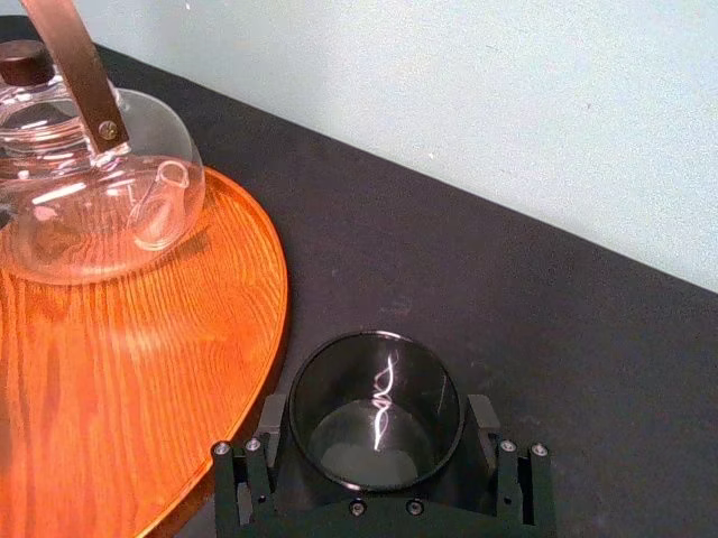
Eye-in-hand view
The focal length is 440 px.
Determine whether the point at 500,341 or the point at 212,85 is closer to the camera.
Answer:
point at 500,341
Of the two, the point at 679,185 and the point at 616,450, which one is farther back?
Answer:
point at 679,185
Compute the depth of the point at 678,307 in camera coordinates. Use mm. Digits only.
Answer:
269
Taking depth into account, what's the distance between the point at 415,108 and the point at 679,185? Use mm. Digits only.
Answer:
187
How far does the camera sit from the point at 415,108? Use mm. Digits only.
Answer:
346
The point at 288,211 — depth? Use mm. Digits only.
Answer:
333
